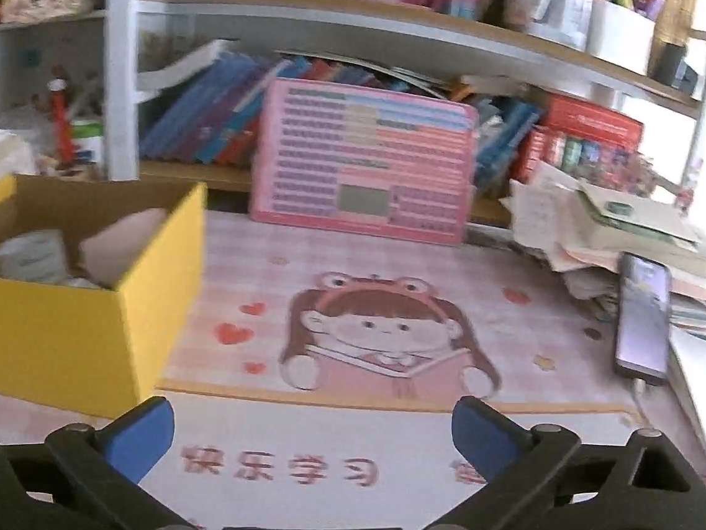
Keeping the mask visible while masking the phone, from which side of the image should a card slide in: left or right?
Right.
Suppose the robot wants the box seen at <35, 325> dead centre in its view. Should it rotate the camera left or right?
Left.
Approaching the mask to sweep it apart from the phone: come at it from the right or left, in camera terms?
Right.
